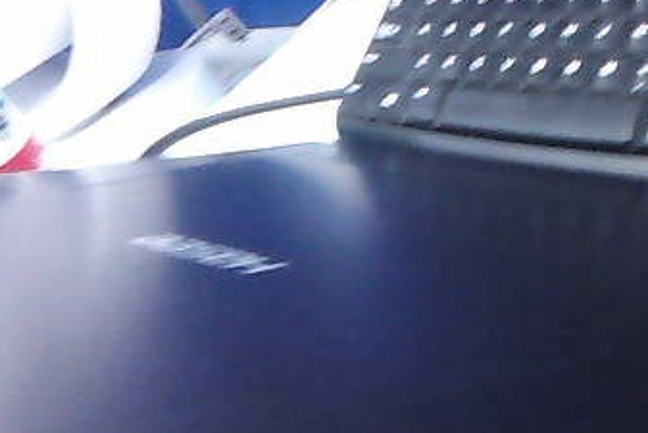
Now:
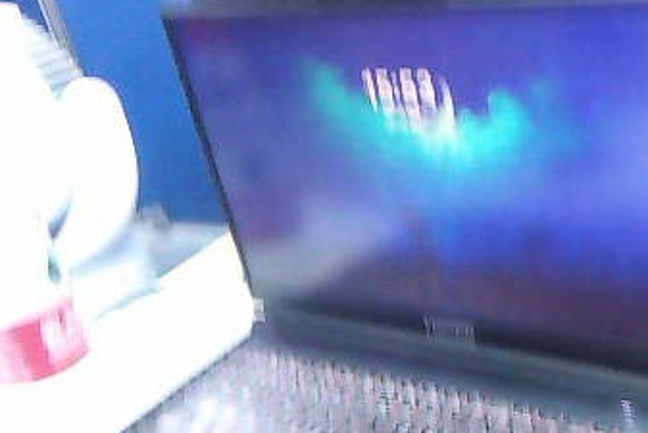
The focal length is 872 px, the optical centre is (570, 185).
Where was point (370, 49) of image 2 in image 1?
out of view
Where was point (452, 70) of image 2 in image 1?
out of view
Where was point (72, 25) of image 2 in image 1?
out of view
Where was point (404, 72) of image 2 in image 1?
out of view
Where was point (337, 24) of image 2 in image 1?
out of view
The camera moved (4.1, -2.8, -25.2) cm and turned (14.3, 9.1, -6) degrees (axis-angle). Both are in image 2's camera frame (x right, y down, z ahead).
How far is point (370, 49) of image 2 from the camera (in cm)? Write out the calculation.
Match in image 1: out of view, so can't triangulate
Depth ≈ 48.7 cm
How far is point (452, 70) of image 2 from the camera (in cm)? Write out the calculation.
Match in image 1: out of view, so can't triangulate
Depth ≈ 46.7 cm
